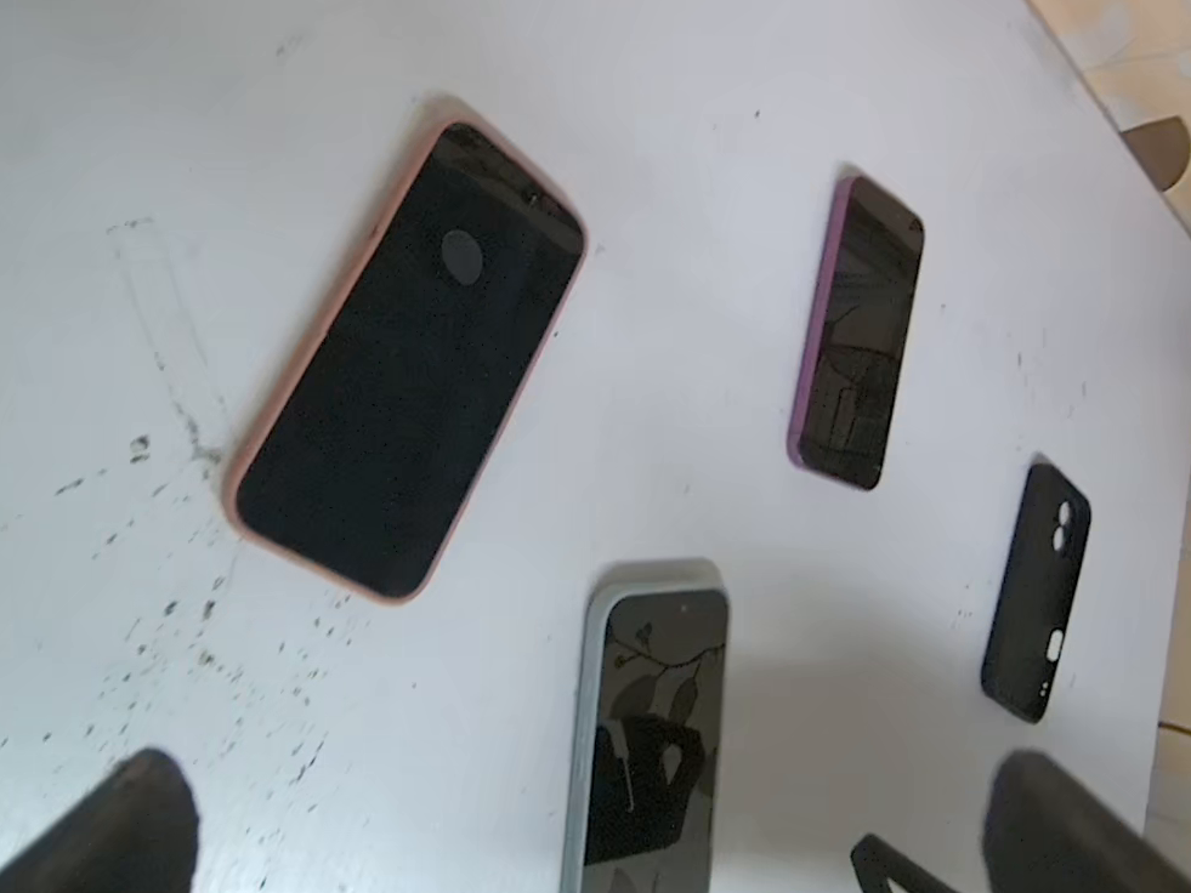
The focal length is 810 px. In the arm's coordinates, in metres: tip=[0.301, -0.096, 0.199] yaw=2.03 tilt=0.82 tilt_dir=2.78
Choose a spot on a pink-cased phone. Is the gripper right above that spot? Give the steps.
Pink-cased phone: pixel (446, 112)
Where the gripper would land: (191, 552)
Gap right in the image ≈ 0.080 m
Gap up in the image ≈ 0.139 m
Image right, in the arm's axes = (cos(yaw), sin(yaw)) = (cos(2.03), sin(2.03)) = (-0.443, 0.896)
Image up, in the arm's axes = (-sin(yaw), cos(yaw)) = (-0.896, -0.443)
Move = gap right · image right + gap up · image up = 0.080 · (-0.443, 0.896) + 0.139 · (-0.896, -0.443) = (-0.160, 0.010) m
Goal = tip + move = (0.301, -0.096) + (-0.160, 0.010) = (0.141, -0.086) m
Length of the move = √((-0.160)² + 0.010²) = 0.160 m
Lined up (within 0.02 m)? 0.160 ≥ 0.02, so no
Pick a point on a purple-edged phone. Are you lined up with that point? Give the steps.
Purple-edged phone: pixel (867, 289)
Where the gripper would land: (191, 552)
Gap right in the image ≈ 0.319 m
Gap up in the image ≈ 0.094 m
Image right, in the arm's axes = (cos(yaw), sin(yaw)) = (cos(2.03), sin(2.03)) = (-0.443, 0.896)
Image up, in the arm's axes = (-sin(yaw), cos(yaw)) = (-0.896, -0.443)
Move = gap right · image right + gap up · image up = 0.319 · (-0.443, 0.896) + 0.094 · (-0.896, -0.443) = (-0.226, 0.244) m
Goal = tip + move = (0.301, -0.096) + (-0.226, 0.244) = (0.075, 0.148) m
Length of the move = √((-0.226)² + 0.244²) = 0.333 m
Lined up (within 0.02 m)? 0.333 ≥ 0.02, so no
